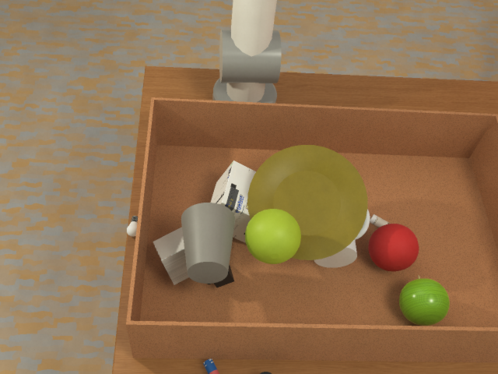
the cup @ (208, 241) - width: 6.6 centimeters
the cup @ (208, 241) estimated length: 11.1 centimeters
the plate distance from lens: 91.6 centimeters
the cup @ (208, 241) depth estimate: 79.5 centimeters
